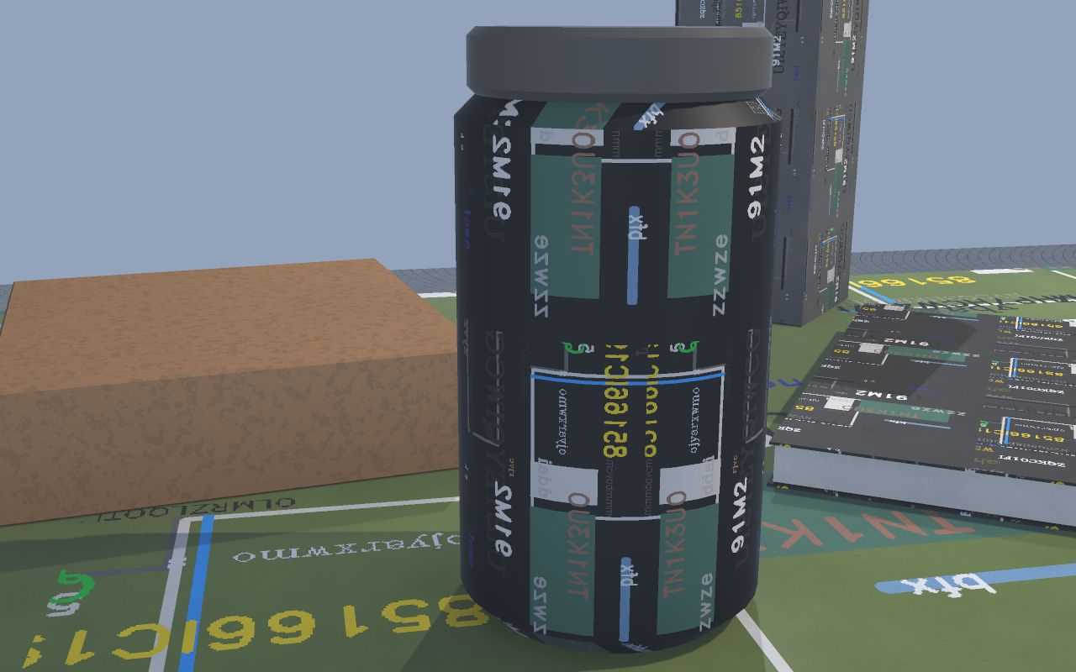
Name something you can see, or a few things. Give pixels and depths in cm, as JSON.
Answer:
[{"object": "jar", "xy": [614, 328], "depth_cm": 25.1}]

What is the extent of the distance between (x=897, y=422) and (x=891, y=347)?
0.096 m

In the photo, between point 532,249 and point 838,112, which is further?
point 838,112

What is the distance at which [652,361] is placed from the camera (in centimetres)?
25.3

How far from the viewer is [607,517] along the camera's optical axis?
0.262m

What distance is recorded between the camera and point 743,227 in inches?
10.06

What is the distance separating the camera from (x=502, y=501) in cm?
27.2

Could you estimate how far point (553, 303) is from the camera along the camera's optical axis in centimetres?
25.3

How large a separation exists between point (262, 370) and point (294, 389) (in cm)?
1.1

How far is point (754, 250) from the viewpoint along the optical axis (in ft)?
0.854

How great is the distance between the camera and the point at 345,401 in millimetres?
371

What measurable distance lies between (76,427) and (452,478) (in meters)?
0.114

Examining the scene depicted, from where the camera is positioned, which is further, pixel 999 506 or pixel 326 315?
pixel 326 315

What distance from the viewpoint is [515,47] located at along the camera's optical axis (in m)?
0.247

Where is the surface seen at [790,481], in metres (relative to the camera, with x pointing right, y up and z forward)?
(0.080, -0.046, 0.376)

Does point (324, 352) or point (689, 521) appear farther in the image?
point (324, 352)

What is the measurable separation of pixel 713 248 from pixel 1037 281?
19.29 inches

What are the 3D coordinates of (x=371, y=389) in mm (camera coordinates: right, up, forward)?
(-52, -17, 373)
